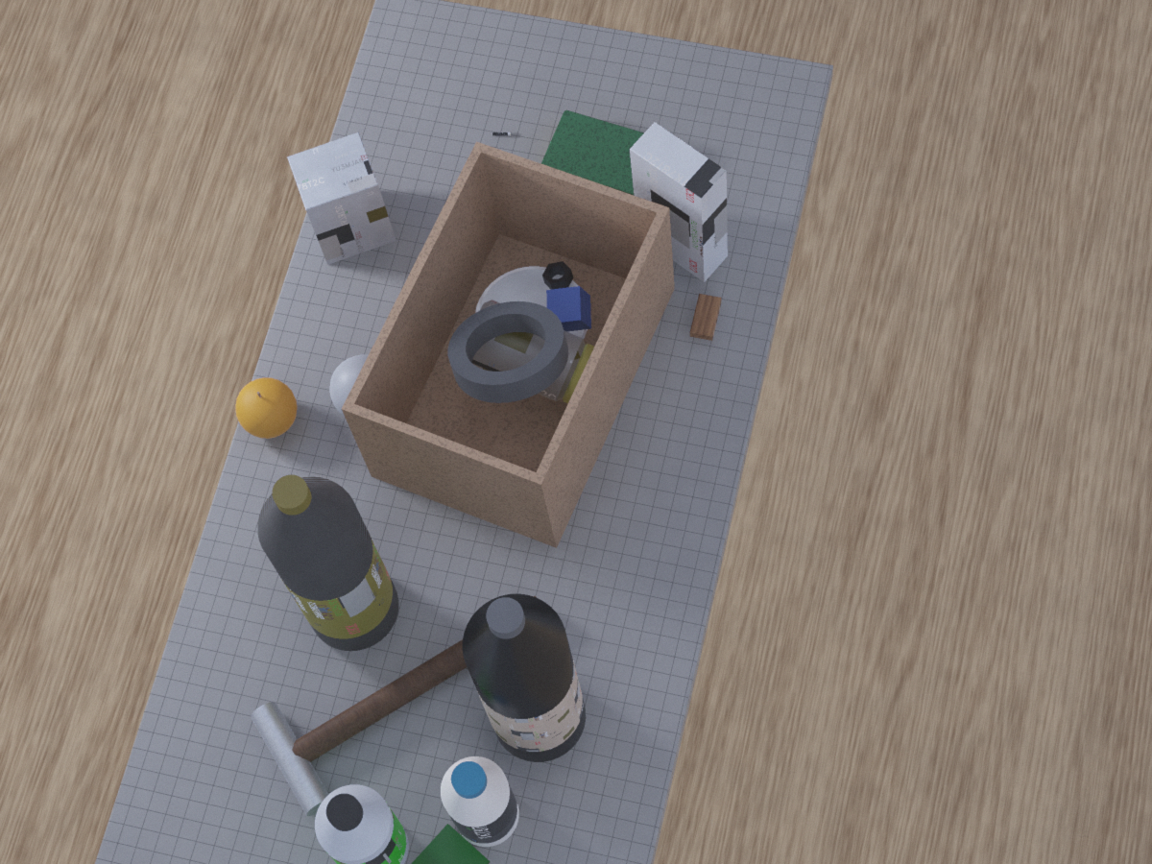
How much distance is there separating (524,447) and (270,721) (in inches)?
14.31

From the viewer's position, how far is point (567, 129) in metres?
2.187

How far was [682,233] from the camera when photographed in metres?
2.077

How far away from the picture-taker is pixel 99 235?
317.8 centimetres

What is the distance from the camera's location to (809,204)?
311.1cm

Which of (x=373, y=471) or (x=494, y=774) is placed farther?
(x=373, y=471)

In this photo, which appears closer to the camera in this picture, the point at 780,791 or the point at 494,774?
the point at 494,774

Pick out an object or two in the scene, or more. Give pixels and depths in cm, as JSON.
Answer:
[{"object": "hammer", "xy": [345, 724], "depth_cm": 196.2}]

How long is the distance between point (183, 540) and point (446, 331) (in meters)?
0.990

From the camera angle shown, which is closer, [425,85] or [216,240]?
[425,85]

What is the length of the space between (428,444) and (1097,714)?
125.3 cm

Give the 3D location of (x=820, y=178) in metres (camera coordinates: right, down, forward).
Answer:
(0.362, -0.376, 3.127)

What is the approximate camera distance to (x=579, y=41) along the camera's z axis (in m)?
2.260

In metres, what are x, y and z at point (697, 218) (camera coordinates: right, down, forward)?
(0.116, -0.204, 2.020)

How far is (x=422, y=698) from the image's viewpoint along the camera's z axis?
1.992 metres

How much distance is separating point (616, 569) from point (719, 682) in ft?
2.803

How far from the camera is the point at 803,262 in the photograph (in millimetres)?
3075

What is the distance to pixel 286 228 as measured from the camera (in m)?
3.159
